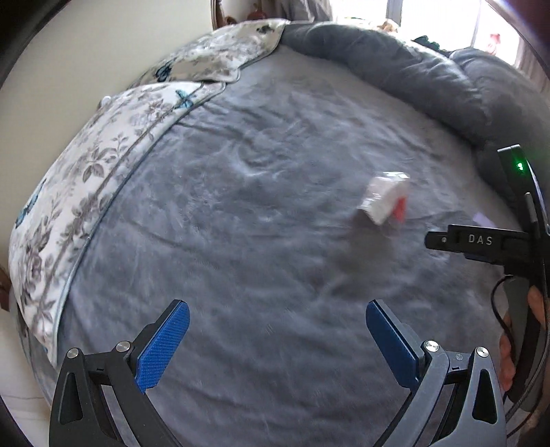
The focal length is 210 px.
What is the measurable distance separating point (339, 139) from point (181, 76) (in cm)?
52.8

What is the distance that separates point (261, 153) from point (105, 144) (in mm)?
295

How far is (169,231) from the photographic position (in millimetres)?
249

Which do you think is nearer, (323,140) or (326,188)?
(326,188)

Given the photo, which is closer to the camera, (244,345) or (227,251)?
(244,345)

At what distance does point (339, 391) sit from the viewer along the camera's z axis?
16.0 cm

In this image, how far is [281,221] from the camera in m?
0.250

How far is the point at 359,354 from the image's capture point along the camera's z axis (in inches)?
6.92

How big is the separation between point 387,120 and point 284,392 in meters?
0.486

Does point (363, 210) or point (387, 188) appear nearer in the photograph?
point (387, 188)

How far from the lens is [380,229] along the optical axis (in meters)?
0.238

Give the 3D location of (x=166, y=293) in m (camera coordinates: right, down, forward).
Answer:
(-0.125, 0.063, 0.212)

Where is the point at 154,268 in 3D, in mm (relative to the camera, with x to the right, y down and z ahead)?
(-149, 36, 226)

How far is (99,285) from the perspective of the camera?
0.702 feet

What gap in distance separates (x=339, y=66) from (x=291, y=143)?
1.597 ft

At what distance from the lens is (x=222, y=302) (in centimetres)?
20.8

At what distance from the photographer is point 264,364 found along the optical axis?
0.582ft

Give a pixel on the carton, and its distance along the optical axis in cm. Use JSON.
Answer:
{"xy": [387, 198], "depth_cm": 21.4}
